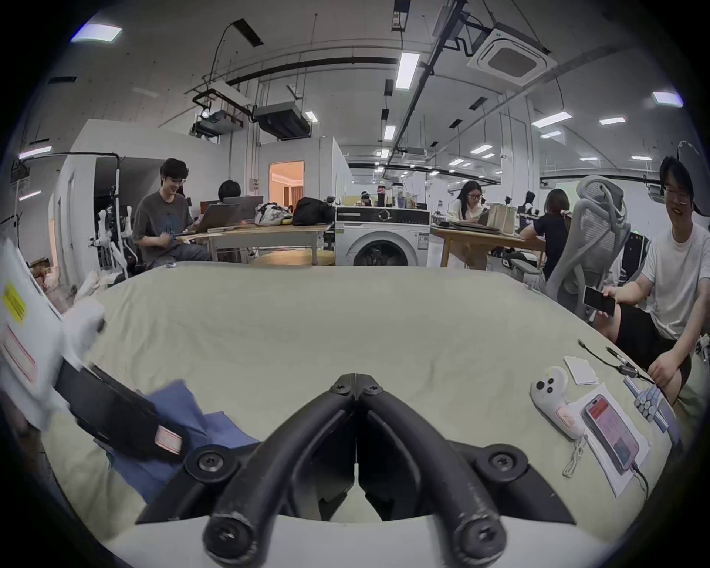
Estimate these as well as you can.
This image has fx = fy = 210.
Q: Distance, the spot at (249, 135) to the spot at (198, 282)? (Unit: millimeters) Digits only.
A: 6180
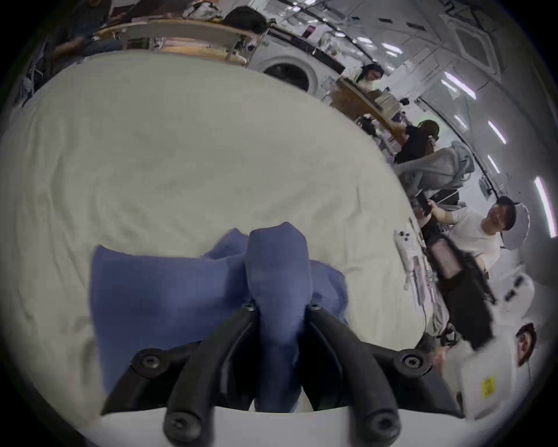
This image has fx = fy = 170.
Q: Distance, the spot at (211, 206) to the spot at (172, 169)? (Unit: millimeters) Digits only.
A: 73
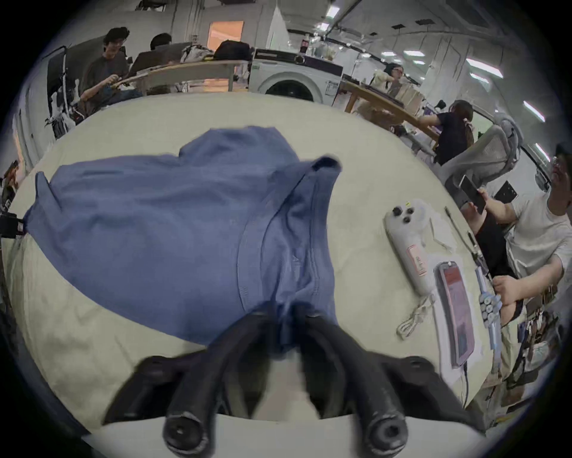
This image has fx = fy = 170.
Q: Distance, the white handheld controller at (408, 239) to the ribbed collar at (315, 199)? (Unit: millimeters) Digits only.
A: 137
